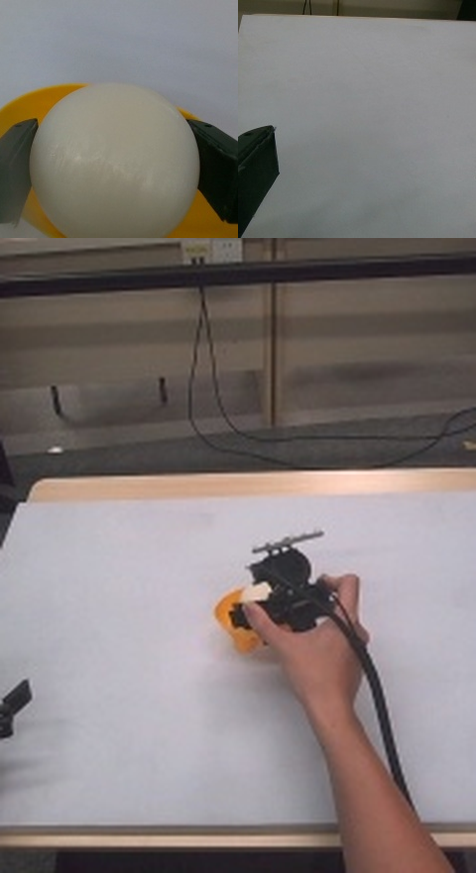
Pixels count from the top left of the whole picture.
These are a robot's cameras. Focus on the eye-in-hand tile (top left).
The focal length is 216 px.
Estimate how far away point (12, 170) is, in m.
0.068
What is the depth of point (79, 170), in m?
0.070
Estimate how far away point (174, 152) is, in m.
0.075
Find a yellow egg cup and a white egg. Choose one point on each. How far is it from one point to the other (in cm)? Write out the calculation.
Yellow egg cup: at (12, 123), depth ~ 10.8 cm
White egg: at (113, 159), depth ~ 7.0 cm
Gap across the image ~ 4.8 cm
Depth gap = 10.8 - 7.0 = 3.8 cm
Total distance = sqrt(gap across the image**2 + depth gap**2) = sqrt(4.8**2 + 3.8**2) = 6.1 cm
